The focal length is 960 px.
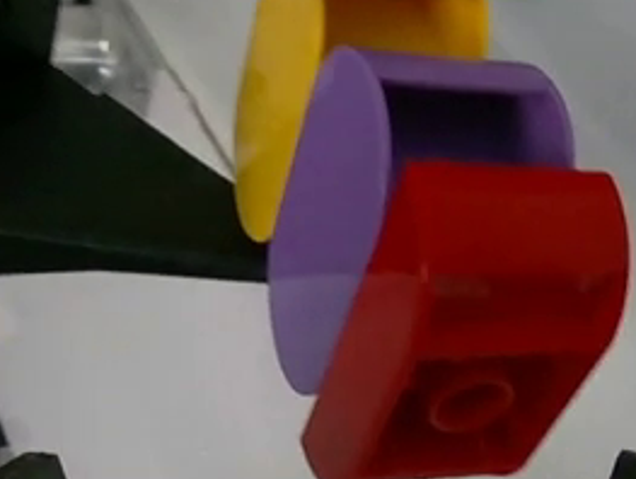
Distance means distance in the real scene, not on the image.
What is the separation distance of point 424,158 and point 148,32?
0.50 metres

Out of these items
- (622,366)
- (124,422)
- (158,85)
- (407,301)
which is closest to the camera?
(407,301)

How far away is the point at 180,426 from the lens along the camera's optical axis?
0.61 m

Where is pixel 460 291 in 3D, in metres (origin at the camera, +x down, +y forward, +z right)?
(0.007, 0.120, 0.018)

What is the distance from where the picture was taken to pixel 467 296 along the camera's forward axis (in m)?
0.12

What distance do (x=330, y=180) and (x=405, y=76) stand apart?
21mm

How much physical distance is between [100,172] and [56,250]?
0.077ft

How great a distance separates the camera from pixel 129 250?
0.19 metres

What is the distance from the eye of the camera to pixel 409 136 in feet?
0.45

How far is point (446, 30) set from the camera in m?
0.17

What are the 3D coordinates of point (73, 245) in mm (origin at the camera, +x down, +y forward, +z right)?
(1, 187, -47)

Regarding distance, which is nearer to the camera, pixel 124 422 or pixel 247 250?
pixel 247 250

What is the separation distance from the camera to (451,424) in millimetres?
138

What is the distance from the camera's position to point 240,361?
53.3 cm

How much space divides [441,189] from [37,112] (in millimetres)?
121

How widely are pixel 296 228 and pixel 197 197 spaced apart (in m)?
0.05

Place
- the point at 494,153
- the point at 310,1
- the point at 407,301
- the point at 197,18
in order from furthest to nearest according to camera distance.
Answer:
the point at 197,18
the point at 310,1
the point at 494,153
the point at 407,301

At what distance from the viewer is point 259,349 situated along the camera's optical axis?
0.51 m

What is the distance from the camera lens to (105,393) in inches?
28.24

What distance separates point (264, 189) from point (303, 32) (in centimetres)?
3.2

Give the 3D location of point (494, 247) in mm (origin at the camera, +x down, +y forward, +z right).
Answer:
(1, 120, 22)

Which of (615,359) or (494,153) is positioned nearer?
(494,153)

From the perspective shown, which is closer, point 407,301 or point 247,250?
point 407,301
